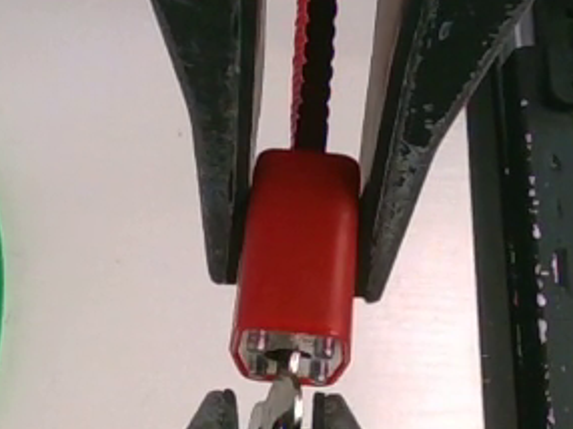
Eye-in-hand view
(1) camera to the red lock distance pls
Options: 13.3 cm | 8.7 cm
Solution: 13.3 cm
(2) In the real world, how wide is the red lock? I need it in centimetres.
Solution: 1.7 cm
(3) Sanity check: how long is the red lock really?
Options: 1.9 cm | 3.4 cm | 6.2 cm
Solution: 3.4 cm
